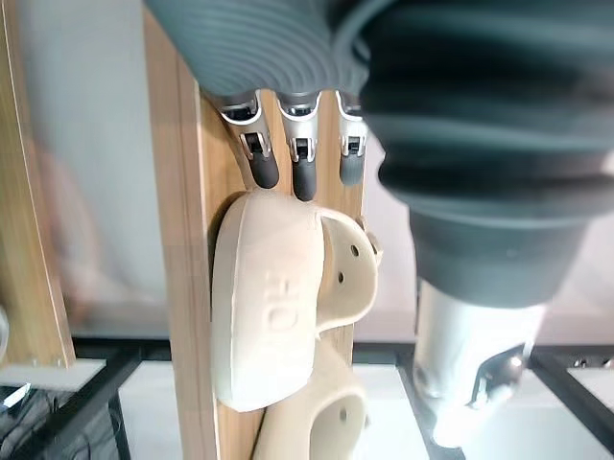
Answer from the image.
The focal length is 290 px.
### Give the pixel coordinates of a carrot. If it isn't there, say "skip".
skip

